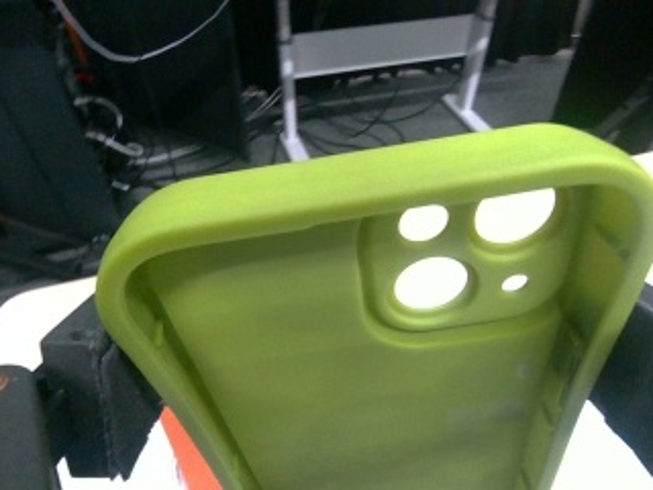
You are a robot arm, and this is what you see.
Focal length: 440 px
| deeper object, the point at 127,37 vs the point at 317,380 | the point at 127,37 |
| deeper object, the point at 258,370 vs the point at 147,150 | the point at 147,150 |
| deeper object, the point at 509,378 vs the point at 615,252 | the point at 509,378 |
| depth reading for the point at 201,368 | 82 mm |
